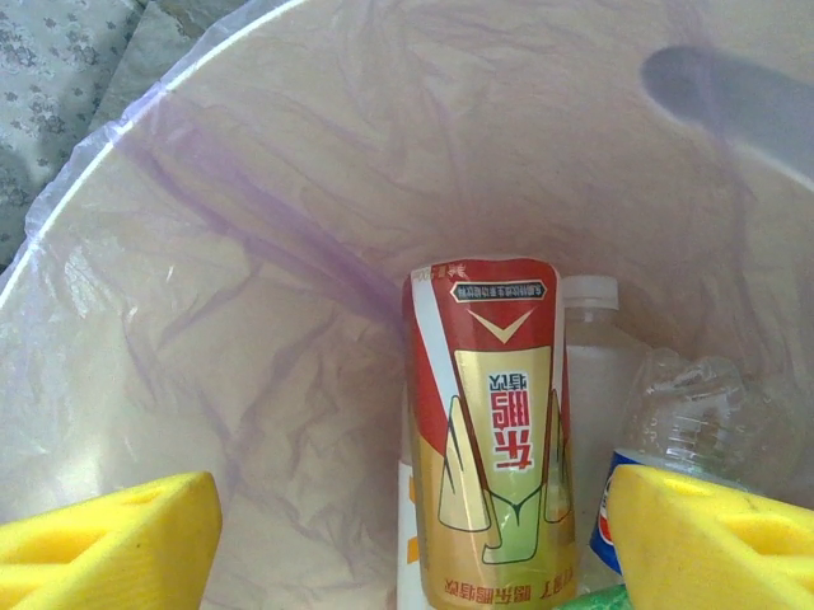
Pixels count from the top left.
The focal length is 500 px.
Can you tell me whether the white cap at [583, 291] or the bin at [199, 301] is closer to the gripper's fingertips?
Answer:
The bin.
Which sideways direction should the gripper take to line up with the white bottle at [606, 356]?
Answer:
Right.
